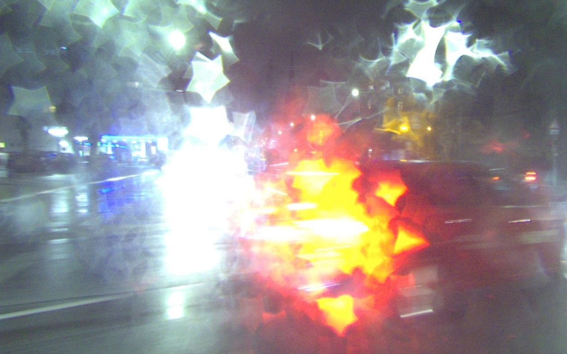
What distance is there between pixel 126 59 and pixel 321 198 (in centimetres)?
5128

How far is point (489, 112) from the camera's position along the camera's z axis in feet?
173

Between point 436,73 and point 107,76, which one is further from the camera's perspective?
point 107,76

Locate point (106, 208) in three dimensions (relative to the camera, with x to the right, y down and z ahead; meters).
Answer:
(-5.23, 0.88, 12.92)

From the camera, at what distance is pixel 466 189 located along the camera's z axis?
178 inches

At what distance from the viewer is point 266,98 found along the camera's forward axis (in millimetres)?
28141

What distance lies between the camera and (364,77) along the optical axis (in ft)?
97.8

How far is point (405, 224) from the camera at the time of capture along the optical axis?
3886 mm

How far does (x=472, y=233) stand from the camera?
4.37m

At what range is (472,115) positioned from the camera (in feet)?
173

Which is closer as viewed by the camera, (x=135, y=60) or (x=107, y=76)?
(x=107, y=76)

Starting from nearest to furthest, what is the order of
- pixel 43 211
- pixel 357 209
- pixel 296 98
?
1. pixel 357 209
2. pixel 296 98
3. pixel 43 211

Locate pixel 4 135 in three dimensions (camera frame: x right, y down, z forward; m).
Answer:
(-42.66, -6.06, 66.15)

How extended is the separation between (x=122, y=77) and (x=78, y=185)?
2144 centimetres

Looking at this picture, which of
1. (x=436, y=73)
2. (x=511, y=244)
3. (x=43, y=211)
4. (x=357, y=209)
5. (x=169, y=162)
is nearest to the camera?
(x=357, y=209)

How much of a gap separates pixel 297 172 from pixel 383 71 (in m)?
26.8

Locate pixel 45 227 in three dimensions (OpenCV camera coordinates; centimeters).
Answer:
(-520, 106, 954)

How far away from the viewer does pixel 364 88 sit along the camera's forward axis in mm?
29273

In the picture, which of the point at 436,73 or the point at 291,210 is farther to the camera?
the point at 436,73

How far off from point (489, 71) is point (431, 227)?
185 ft

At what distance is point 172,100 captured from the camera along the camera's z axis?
54.3m

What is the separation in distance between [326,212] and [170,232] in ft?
18.4

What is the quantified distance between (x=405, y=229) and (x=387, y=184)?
42cm
